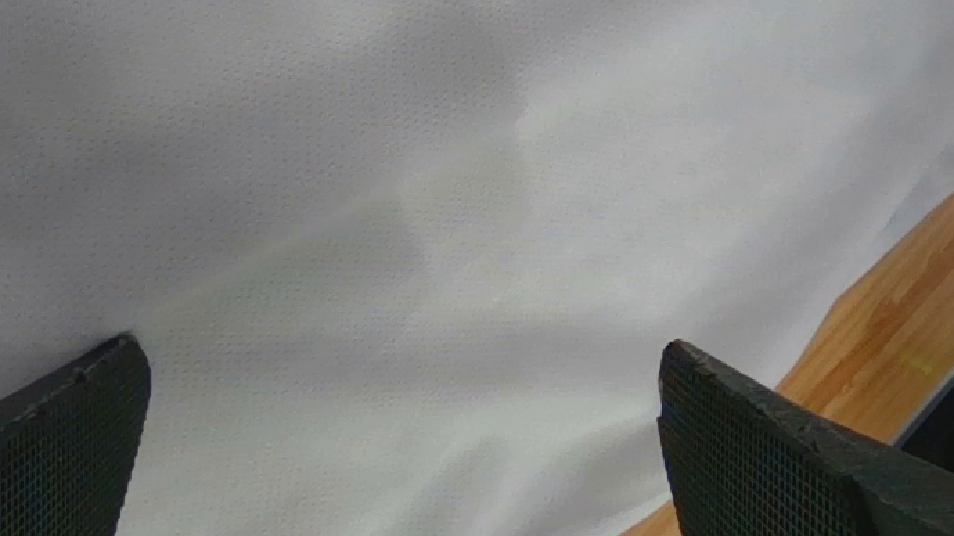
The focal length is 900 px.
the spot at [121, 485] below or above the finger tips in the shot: below
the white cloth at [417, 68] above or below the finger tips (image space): above
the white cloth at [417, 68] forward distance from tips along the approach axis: 2.0 inches
